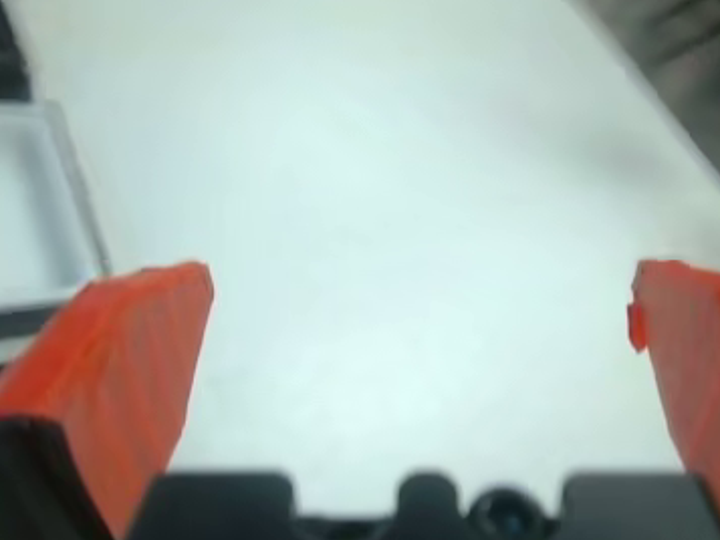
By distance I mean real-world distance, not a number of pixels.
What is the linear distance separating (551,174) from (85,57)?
0.314 meters

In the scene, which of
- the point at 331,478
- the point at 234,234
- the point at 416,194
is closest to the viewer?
the point at 331,478

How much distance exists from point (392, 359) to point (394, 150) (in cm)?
16.0

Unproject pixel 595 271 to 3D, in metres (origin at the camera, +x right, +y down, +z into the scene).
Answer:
(0.164, 0.000, 0.407)

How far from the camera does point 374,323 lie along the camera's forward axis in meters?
0.304

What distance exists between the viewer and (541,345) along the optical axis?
34.0 cm

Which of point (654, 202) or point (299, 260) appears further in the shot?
point (654, 202)

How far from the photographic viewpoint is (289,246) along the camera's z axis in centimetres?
31.5

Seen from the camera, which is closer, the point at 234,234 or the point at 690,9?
the point at 234,234

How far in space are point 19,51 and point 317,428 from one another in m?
0.212

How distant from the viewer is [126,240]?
0.920ft

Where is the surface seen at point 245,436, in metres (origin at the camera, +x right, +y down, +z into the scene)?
(-0.046, 0.067, 0.243)

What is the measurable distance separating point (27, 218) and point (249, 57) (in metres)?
0.185

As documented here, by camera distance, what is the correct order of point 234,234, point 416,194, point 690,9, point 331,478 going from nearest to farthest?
point 331,478 < point 234,234 < point 416,194 < point 690,9

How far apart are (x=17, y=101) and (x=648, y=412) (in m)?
0.365

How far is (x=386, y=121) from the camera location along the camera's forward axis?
1.362ft

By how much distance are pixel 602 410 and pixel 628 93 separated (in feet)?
1.356

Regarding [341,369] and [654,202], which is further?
[654,202]

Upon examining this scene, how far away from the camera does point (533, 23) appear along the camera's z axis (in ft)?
2.036

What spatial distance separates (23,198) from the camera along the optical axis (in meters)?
0.273

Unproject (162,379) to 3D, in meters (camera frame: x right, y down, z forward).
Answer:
(-0.033, 0.018, 0.103)

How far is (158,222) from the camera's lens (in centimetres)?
29.4

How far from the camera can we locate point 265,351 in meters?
0.271
